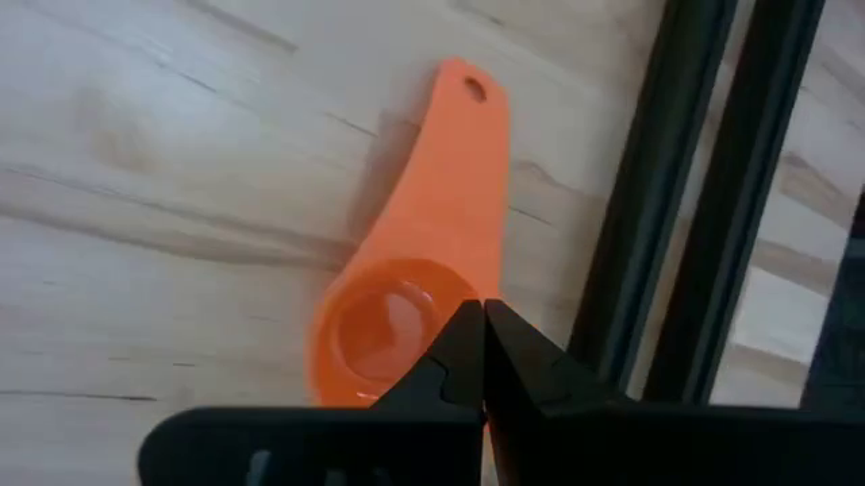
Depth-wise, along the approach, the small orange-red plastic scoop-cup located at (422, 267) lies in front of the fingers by 3.1 cm.
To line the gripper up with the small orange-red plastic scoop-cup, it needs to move 1.6 cm to the left.
